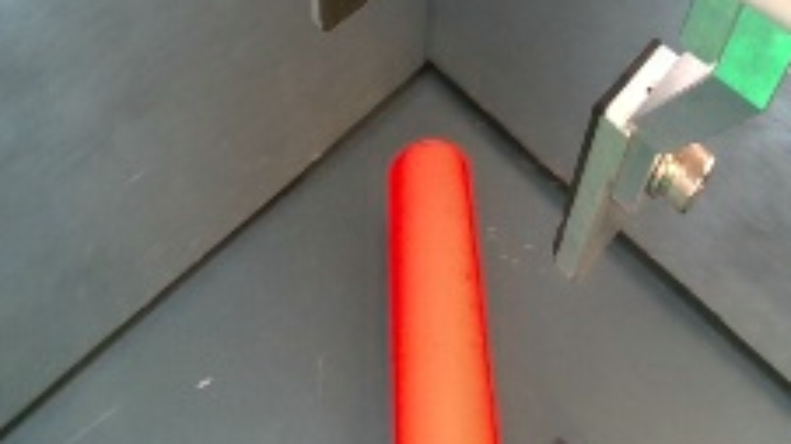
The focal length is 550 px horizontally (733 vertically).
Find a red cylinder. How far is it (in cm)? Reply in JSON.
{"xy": [446, 428], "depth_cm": 24.3}
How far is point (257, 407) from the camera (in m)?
0.298
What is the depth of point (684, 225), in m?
0.320
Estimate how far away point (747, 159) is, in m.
0.305
